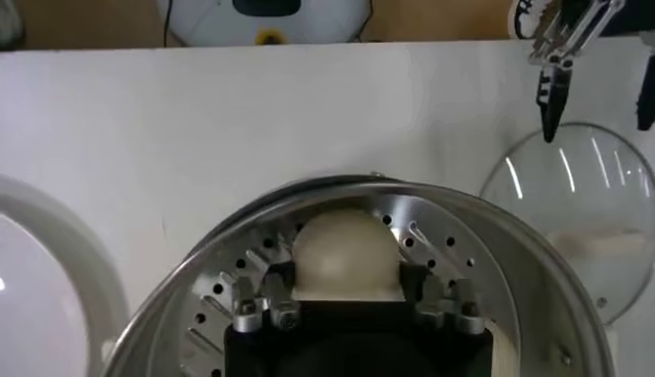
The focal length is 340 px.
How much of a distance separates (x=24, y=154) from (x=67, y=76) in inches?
3.40

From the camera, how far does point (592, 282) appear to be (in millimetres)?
453

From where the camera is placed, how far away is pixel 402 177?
39.4cm

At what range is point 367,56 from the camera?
0.379m

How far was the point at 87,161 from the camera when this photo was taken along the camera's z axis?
33.4 cm

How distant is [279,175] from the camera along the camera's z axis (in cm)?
36.9

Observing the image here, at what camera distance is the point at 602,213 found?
0.447 meters

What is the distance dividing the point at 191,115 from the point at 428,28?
3.201 ft

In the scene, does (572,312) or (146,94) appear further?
(146,94)

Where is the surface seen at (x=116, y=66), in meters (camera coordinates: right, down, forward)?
(-0.216, -0.124, 0.333)

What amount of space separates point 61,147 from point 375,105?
32.6 centimetres

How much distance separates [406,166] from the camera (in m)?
0.394

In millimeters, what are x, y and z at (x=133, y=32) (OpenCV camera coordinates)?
(-560, -446, 941)

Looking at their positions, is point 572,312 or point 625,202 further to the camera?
point 625,202

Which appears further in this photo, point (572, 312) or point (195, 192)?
point (195, 192)

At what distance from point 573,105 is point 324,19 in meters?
0.635

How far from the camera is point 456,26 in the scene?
1096 millimetres

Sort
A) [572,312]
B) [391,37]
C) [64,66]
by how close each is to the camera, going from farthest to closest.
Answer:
1. [391,37]
2. [64,66]
3. [572,312]

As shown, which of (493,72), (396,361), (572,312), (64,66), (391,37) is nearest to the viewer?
(396,361)

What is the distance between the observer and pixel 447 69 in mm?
398

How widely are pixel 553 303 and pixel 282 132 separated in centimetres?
28.4

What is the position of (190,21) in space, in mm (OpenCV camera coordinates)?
(-343, -412, 813)

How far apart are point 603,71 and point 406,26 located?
2.441ft
